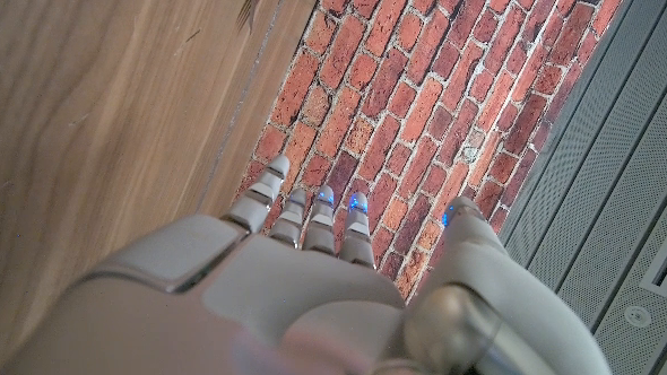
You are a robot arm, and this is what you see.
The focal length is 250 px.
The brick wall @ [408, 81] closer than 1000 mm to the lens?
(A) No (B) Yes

(B) Yes

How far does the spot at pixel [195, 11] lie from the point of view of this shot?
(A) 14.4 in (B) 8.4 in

(B) 8.4 in

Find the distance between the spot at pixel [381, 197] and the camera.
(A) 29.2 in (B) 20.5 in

(A) 29.2 in

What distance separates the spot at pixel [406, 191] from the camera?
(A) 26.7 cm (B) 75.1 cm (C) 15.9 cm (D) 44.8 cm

(B) 75.1 cm

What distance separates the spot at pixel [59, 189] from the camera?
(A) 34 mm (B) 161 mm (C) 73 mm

(B) 161 mm

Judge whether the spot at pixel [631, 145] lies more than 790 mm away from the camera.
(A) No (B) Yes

(B) Yes

